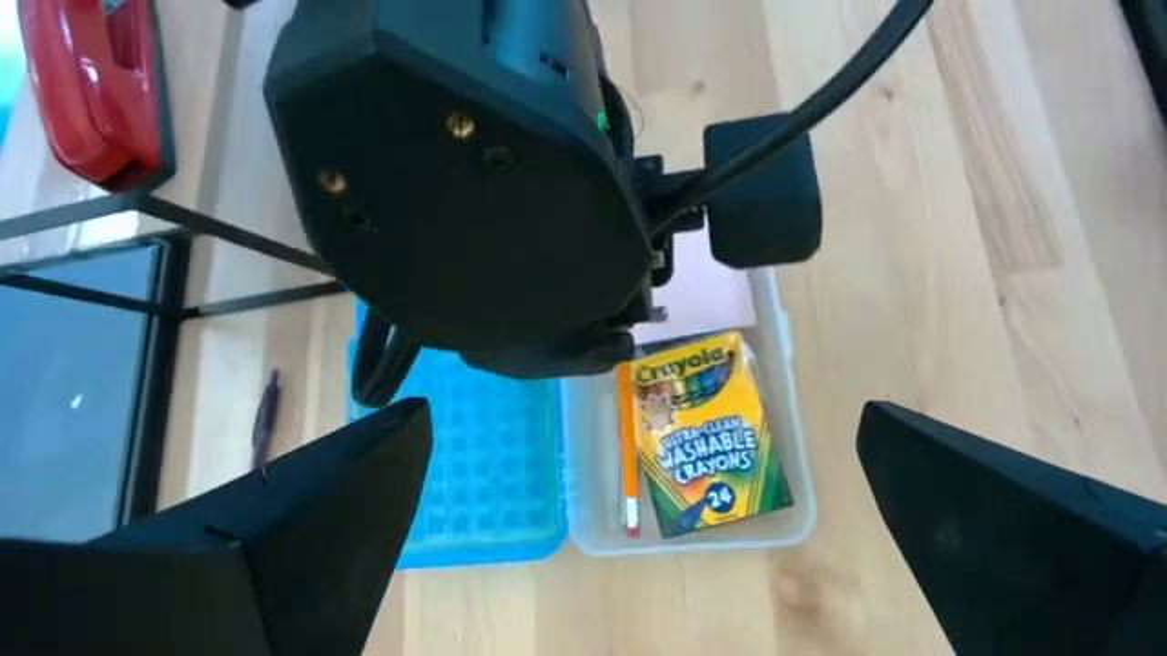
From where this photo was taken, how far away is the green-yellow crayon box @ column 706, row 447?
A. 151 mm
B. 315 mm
B.
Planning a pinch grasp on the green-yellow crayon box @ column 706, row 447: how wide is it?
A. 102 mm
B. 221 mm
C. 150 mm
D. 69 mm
D.
